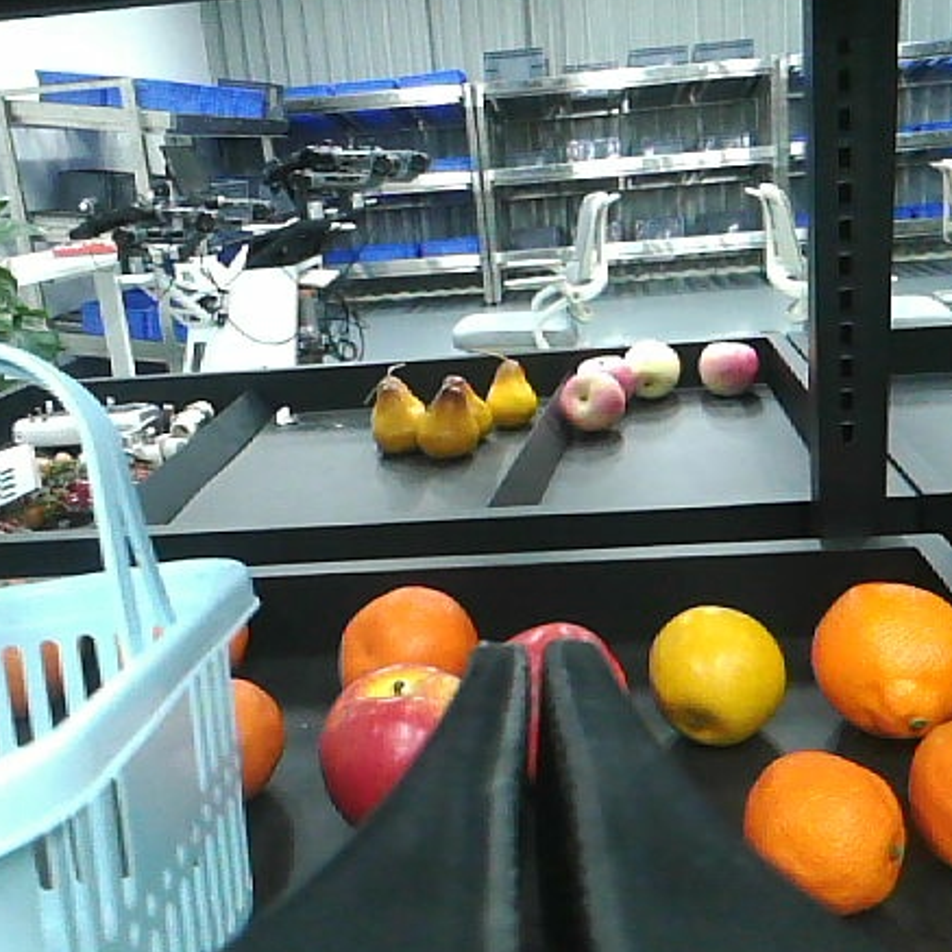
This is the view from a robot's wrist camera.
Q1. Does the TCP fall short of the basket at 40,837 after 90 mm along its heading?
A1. yes

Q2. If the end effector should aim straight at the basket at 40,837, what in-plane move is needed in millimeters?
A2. left 132 mm, down 132 mm

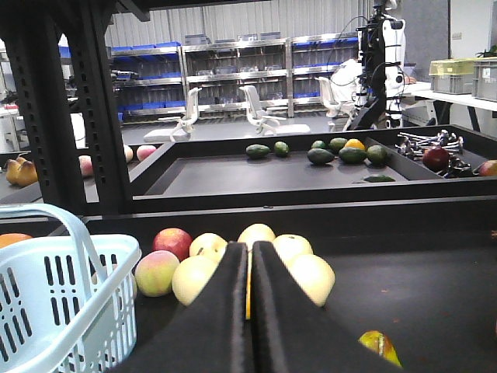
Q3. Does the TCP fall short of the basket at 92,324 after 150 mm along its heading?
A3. yes

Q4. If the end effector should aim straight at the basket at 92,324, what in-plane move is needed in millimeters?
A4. left 160 mm, down 218 mm

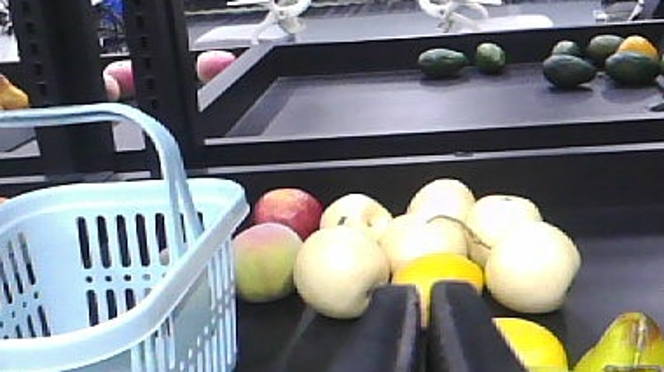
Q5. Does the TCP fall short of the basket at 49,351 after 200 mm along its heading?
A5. yes

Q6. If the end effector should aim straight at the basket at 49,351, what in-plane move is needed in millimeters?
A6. left 188 mm, down 196 mm

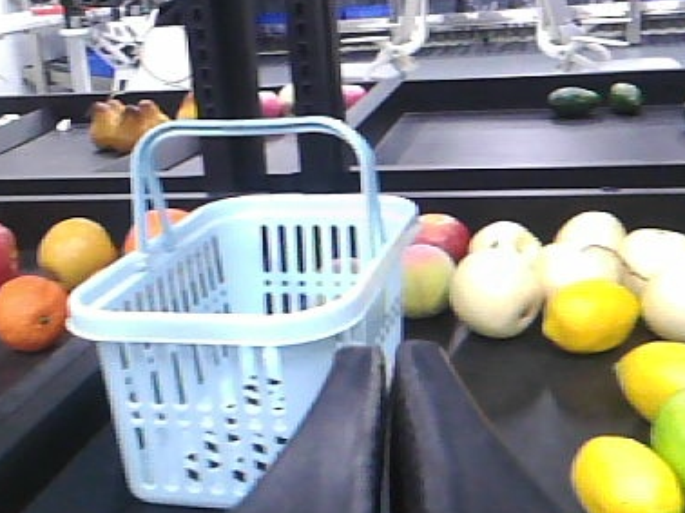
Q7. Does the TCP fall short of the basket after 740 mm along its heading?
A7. no

